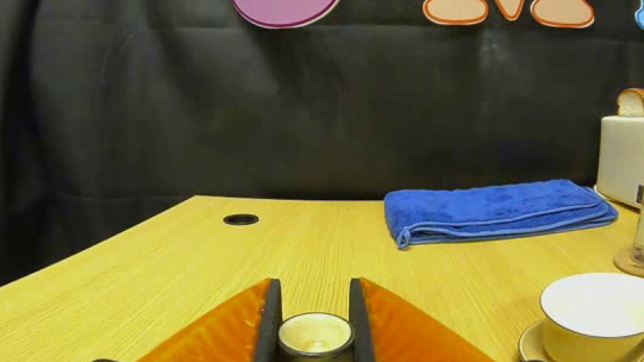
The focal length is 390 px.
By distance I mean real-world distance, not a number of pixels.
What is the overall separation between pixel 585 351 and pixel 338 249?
33.1cm

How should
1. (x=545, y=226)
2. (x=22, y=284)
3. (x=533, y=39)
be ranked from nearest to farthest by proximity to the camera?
(x=22, y=284) < (x=545, y=226) < (x=533, y=39)

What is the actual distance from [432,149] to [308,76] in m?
0.257

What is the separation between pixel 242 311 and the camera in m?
0.131

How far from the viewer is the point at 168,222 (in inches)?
21.14

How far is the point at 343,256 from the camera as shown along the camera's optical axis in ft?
1.418

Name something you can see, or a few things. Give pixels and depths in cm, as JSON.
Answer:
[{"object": "folded blue towel", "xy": [498, 208], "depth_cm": 51.7}, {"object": "open white teacup", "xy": [605, 316], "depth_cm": 15.1}, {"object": "wooden table", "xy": [129, 303], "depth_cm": 28.6}]

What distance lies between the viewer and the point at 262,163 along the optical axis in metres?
0.688

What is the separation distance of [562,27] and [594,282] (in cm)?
56.7

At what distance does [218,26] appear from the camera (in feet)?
2.013

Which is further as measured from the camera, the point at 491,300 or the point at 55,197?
the point at 55,197

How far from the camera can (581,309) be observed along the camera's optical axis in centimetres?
16.5

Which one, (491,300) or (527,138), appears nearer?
(491,300)

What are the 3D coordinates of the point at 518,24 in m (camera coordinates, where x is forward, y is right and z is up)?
(0.542, 0.345, 0.291)

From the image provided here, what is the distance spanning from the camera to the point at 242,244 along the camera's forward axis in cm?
46.5

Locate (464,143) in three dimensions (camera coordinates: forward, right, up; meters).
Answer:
(0.619, 0.245, 0.066)

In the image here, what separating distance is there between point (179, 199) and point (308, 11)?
46.1 centimetres

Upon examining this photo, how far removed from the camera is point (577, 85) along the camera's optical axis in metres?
0.552
